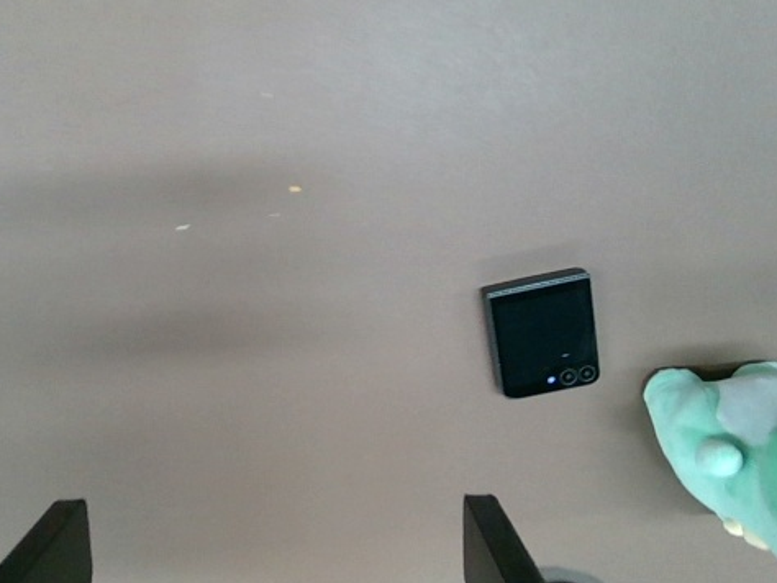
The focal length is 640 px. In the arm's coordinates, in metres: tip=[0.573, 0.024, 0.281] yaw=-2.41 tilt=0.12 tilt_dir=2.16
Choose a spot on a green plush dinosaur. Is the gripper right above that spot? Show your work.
Green plush dinosaur: at (758, 456)
Going straight down, the gripper lands at: (305, 270)
Gap right in the image: about 0.259 m
Gap up in the image: about -0.087 m
Image right, in the arm's axes = (cos(yaw), sin(yaw)) = (cos(-2.41), sin(-2.41)) = (-0.744, -0.668)
Image up, in the arm's axes = (-sin(yaw), cos(yaw)) = (0.668, -0.744)
Move = gap right * image right + gap up * image up = 0.259 * (-0.744, -0.668) + (-0.087) * (0.668, -0.744) = (-0.251, -0.108) m
New position = tip + move = (0.573, 0.024) + (-0.251, -0.108) = (0.322, -0.084) m
Distance to move = sqrt((-0.251)^2 + (-0.108)^2) = 0.273 m
Lined up (within 0.02 m)? 0.273 >= 0.02, so no
